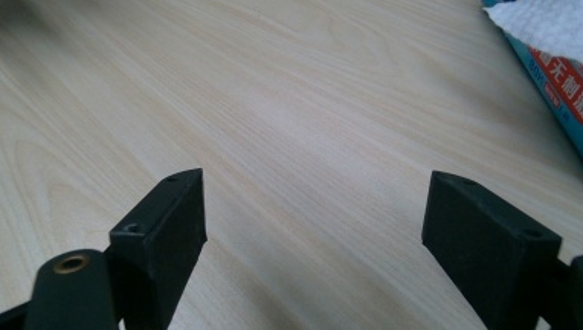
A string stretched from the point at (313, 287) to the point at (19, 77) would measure 225 millimeters.
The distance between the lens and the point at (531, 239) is 63 millimeters.
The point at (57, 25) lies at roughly 237 millimeters from the camera.
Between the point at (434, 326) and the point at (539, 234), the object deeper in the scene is the point at (434, 326).
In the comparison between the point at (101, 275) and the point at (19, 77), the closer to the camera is the point at (101, 275).
